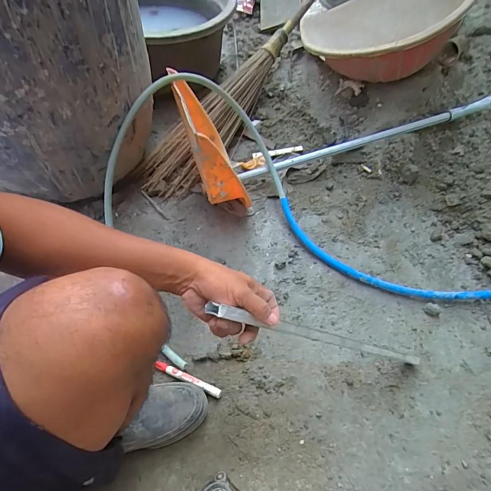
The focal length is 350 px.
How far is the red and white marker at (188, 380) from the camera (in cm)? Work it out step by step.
Opposite edges: (154, 363), (221, 395)
Real size across the view ≈ 14.3 cm
Size in the image = √((221 − 154)² + (395 − 363)²) = 74 px
Depth = focal length × real size ÷ size in the image = 350 × 14.3 ÷ 74 = 67.6 cm
